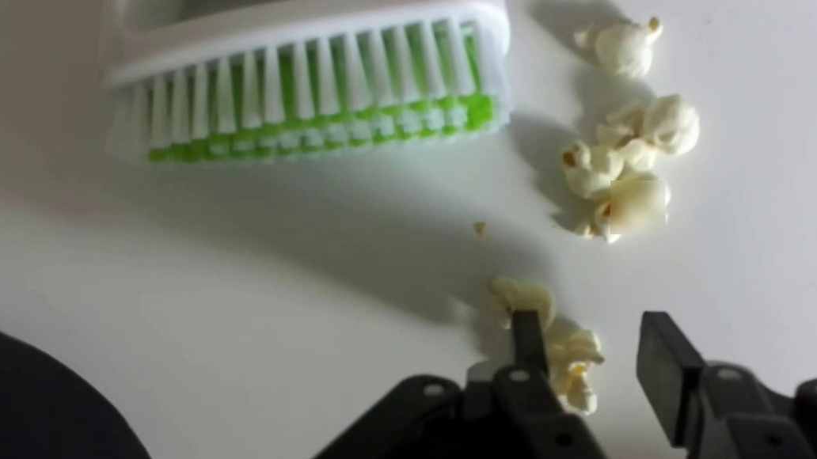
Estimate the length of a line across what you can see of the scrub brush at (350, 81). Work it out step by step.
Physical size ≈ 10.0 cm
Edges: (101, 81), (505, 81)
Size in the image = 505 - 101 = 404 px
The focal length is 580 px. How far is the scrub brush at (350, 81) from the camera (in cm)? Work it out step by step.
Depth = focal length * physical size / size in the image = 580 * 10.0 / 404 = 14.4 cm
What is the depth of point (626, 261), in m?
0.183
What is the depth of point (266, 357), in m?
0.183
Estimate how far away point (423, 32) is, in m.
0.138
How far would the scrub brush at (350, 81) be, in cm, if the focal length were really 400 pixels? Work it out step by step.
Depth = focal length * physical size / size in the image = 400 * 10.0 / 404 = 9.9 cm
